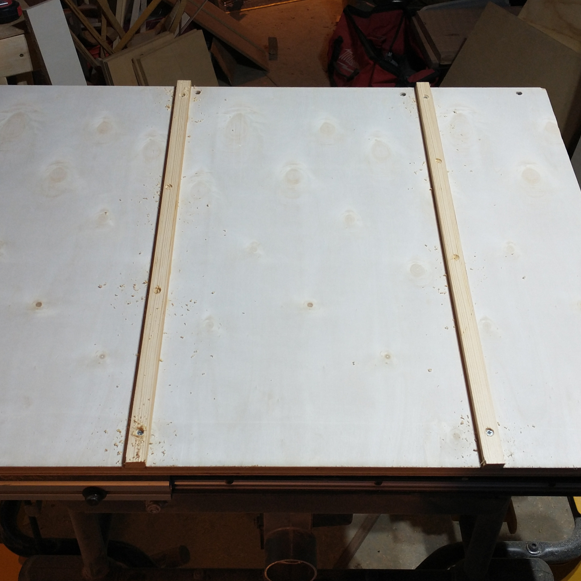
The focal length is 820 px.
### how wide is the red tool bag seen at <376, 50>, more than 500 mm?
No.

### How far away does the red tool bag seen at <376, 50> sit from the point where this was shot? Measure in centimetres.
174.1 cm.

